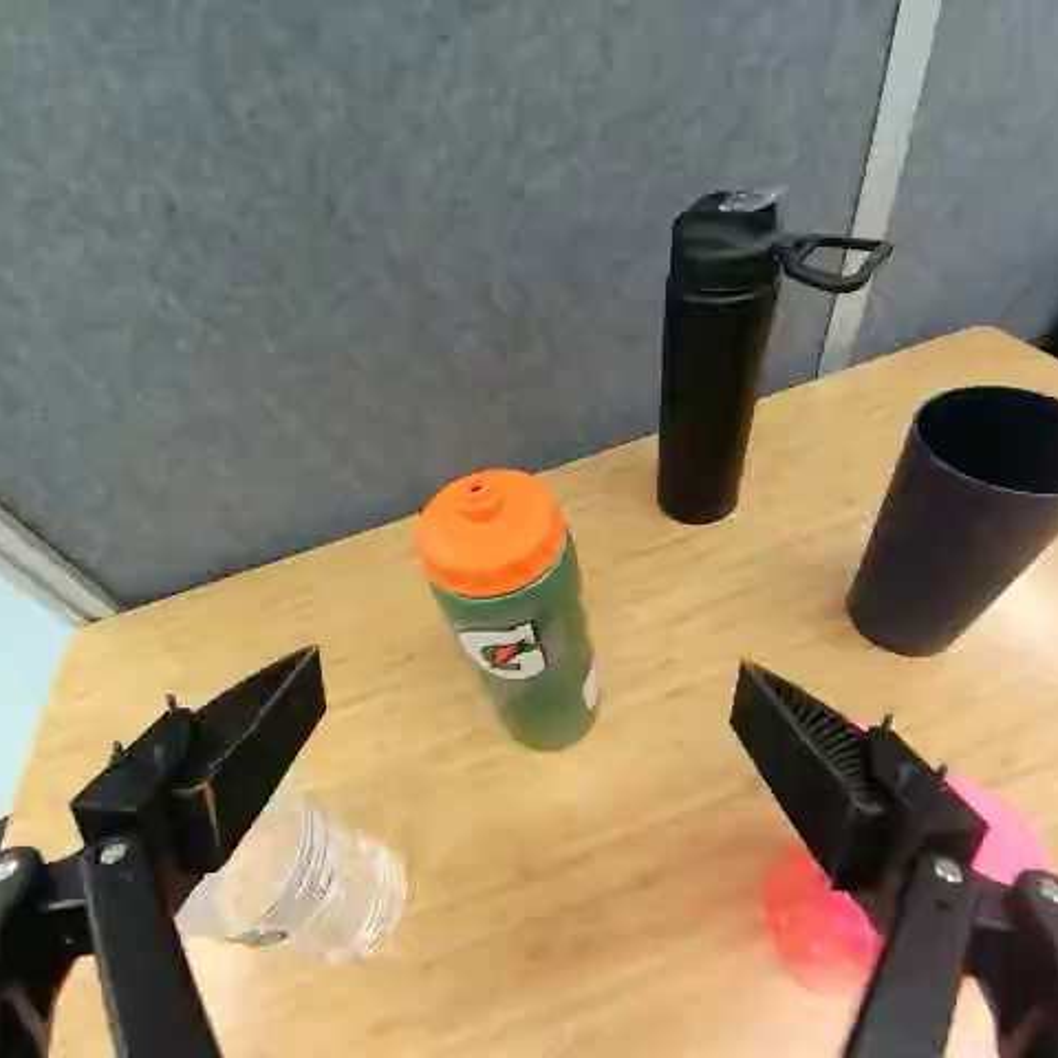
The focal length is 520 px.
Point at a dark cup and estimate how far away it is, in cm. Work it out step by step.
Pixel: (970, 530)
Edges: (901, 454), (1024, 571)
Span in the image = sqrt((1024 - 901)^2 + (571 - 454)^2) = 170 px
Real span: about 9.3 cm
Distance from the camera = focal length * real span / span in the image = 520 * 9.3 / 170 = 28.4 cm
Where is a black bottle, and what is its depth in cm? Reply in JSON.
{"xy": [710, 364], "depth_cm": 36.0}
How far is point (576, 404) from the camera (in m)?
0.55
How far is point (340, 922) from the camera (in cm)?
25.7
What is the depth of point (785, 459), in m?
0.51
